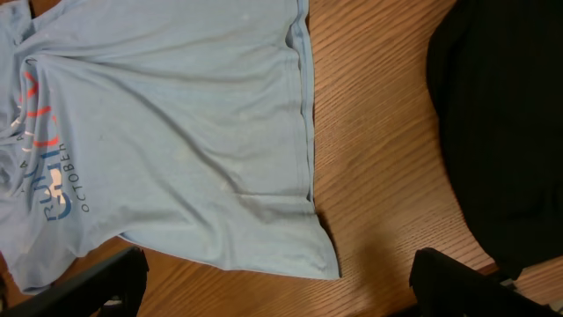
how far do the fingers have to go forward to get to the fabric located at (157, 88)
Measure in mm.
It's 334 millimetres.
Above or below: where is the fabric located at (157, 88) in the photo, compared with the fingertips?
In the photo, the fabric located at (157, 88) is above the fingertips.
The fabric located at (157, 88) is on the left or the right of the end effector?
Left, that's it.
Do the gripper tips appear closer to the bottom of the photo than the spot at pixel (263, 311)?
No.
